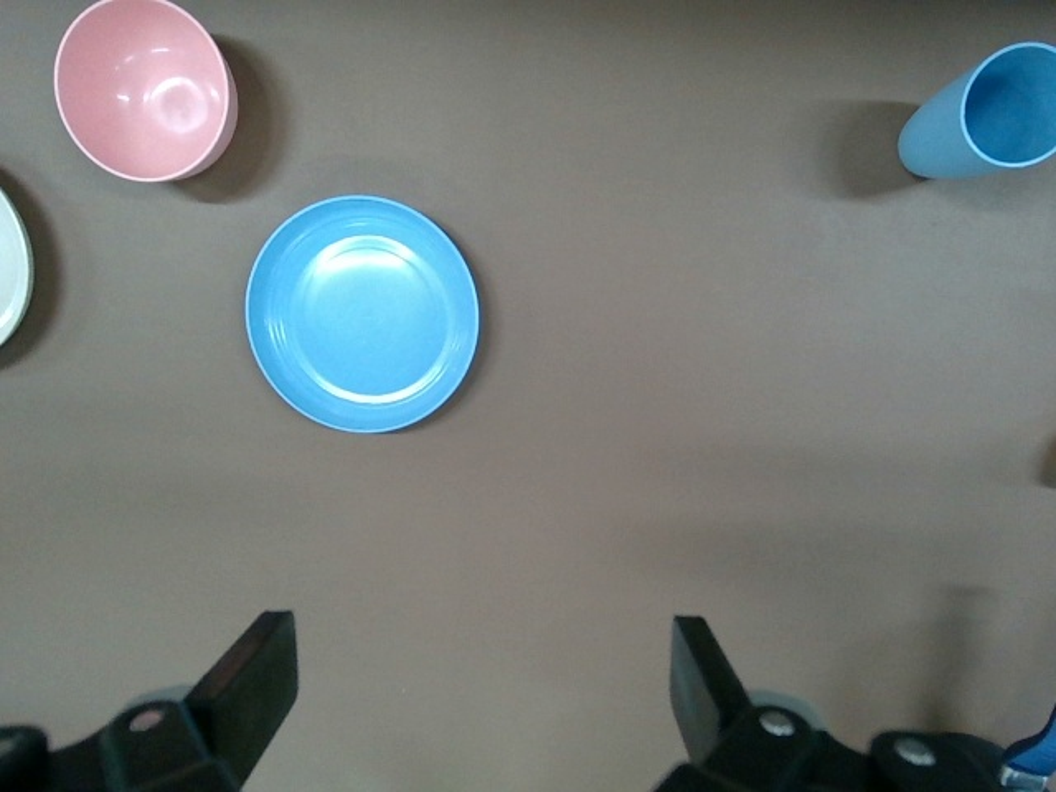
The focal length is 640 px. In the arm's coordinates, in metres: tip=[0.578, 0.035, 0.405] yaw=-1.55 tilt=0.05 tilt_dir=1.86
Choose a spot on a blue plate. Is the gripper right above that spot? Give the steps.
Blue plate: pixel (360, 296)
Spot straight below the gripper: (535, 408)
Gap right in the image ≈ -0.148 m
Gap up in the image ≈ 0.099 m
Image right, in the arm's axes = (cos(yaw), sin(yaw)) = (cos(-1.55), sin(-1.55)) = (0.021, -1.000)
Image up, in the arm's axes = (-sin(yaw), cos(yaw)) = (1.000, 0.021)
Move = gap right × image right + gap up × image up = -0.148 × (0.021, -1.000) + 0.099 × (1.000, 0.021) = (0.096, 0.150) m
Target = tip + move = (0.578, 0.035) + (0.096, 0.150) = (0.674, 0.185) m
Distance to move = √(0.096² + 0.150²) = 0.178 m
Lined up (within 0.02 m)? 0.178 ≥ 0.02, so no
